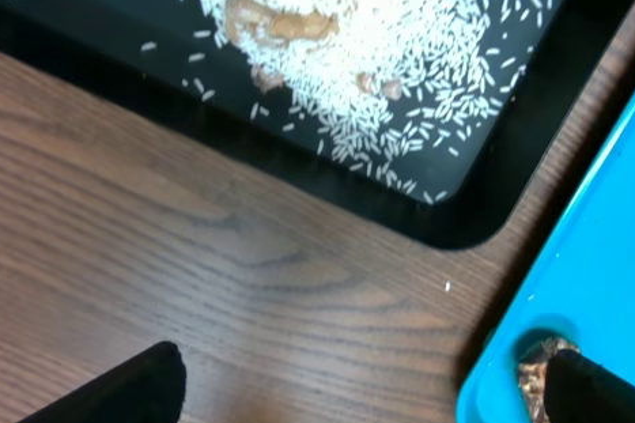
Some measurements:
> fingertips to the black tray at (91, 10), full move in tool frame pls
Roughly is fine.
It's 12 cm to the left, 7 cm up and 14 cm forward.
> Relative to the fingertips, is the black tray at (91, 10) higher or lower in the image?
In the image, the black tray at (91, 10) appears higher than the fingertips.
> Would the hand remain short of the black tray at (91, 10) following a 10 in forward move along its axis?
no
